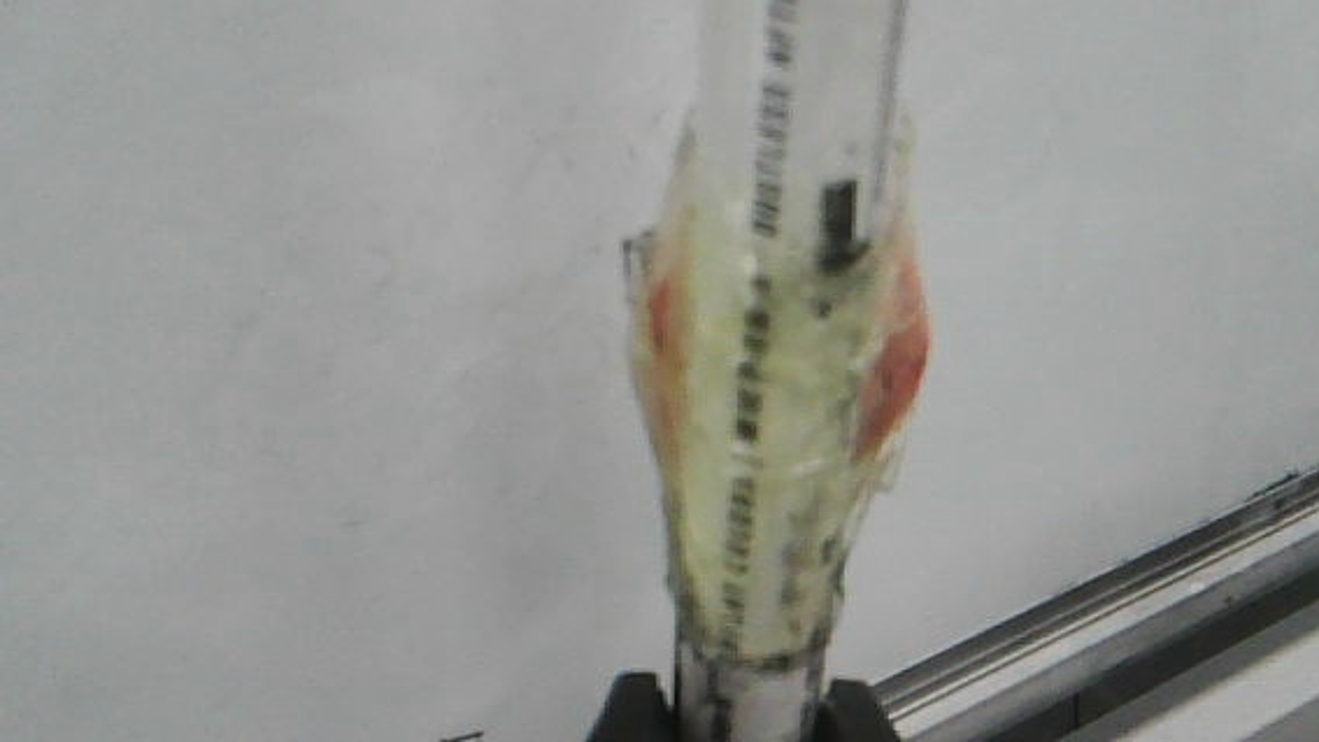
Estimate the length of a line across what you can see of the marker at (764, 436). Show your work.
True size ≈ 2.3 cm
Edge pixels: (652, 440), (901, 433)
Apparent size = √((901 - 652)² + (440 - 433)²) = 249 px
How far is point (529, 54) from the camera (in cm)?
12.2
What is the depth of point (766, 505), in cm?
9.6
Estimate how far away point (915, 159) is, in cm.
14.7
